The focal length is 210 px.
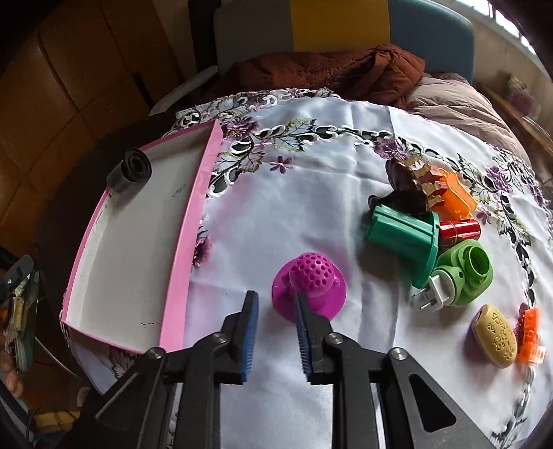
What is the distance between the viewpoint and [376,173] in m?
0.208

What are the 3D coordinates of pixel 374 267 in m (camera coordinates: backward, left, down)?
(-0.159, -0.081, 0.021)

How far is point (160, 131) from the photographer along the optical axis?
0.370 m

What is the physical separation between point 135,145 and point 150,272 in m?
0.371

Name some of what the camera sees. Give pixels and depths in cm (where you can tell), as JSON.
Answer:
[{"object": "small red cylinder", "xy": [460, 230]}, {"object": "orange plastic block", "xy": [453, 195], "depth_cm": 16.1}, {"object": "dark brown round ornament", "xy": [408, 188], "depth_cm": 14.5}, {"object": "shallow pink-rimmed white cardboard tray", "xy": [194, 221], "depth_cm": 18.3}, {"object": "wide flange", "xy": [404, 238], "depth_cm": 14.1}, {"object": "white embroidered floral tablecloth", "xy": [311, 180], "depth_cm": 21.2}]

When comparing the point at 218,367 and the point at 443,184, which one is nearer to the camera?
the point at 218,367

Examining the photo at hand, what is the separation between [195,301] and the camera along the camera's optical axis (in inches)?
6.51

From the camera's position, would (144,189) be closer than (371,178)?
No

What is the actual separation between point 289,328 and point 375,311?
67 mm

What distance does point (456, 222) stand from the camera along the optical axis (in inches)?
5.64

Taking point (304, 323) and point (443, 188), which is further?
point (443, 188)

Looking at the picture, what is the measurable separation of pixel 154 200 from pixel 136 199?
44 mm

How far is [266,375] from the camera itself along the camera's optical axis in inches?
5.12

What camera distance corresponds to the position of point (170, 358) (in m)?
0.065

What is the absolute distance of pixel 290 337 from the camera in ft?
0.469

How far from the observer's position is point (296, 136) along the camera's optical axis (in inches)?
10.03

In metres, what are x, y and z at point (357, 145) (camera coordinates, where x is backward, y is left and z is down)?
(-0.234, -0.104, -0.122)

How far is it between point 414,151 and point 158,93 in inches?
53.12
